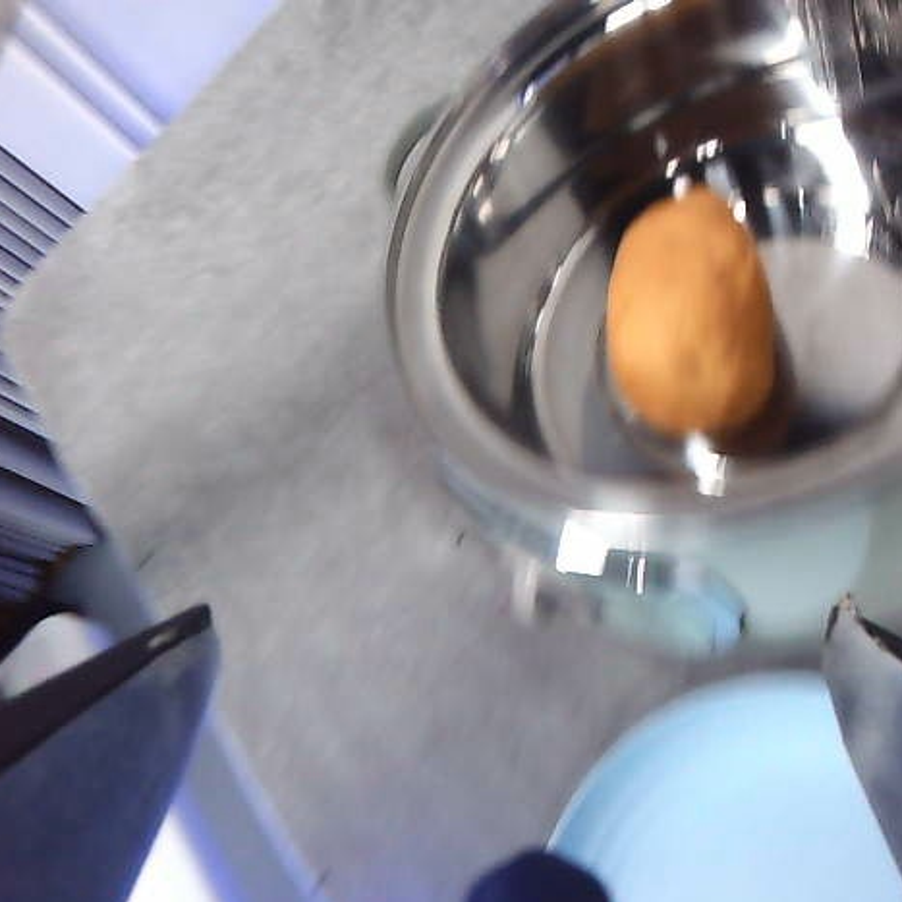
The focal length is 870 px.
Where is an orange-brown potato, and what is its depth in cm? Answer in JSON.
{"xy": [688, 319], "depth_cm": 30.2}
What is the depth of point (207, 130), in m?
0.67
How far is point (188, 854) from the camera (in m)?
0.42
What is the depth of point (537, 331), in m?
0.39
